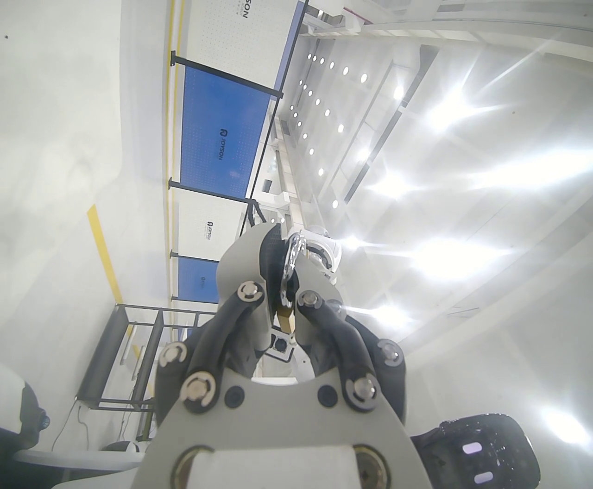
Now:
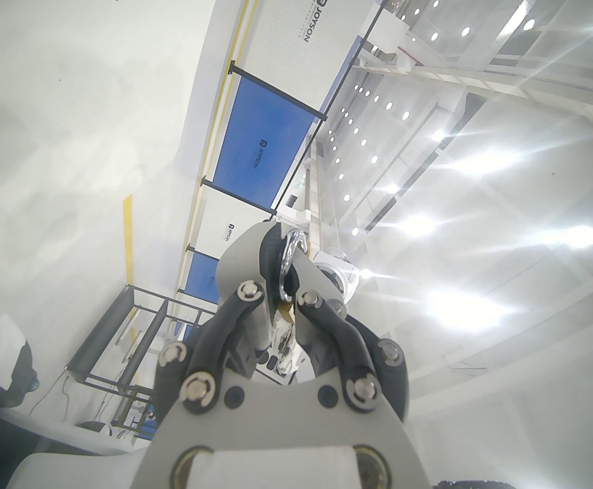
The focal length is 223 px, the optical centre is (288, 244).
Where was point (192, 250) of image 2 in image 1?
[176, 256]
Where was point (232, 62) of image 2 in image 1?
[173, 52]
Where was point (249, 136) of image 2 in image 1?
[208, 128]
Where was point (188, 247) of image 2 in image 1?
[171, 253]
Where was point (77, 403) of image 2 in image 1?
[96, 429]
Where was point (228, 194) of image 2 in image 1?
[199, 192]
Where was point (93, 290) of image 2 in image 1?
[82, 317]
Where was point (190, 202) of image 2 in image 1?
[163, 207]
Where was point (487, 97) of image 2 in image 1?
[439, 46]
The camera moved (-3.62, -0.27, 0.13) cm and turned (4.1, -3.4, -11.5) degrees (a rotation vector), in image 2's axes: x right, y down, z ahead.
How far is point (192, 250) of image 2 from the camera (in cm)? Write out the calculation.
Match in image 1: (176, 256)
Lens distortion: small
Corrected for the turn = (176, 256) rotated by (-4.1, 3.4, 11.5) degrees = (190, 251)
Parallax in x = 190 - 192 = -2 px, too small to triangulate
Depth ≈ 423.1 cm
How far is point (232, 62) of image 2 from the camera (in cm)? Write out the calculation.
Match in image 1: (173, 52)
Lens distortion: too large to triangulate
Depth ≈ 229.2 cm
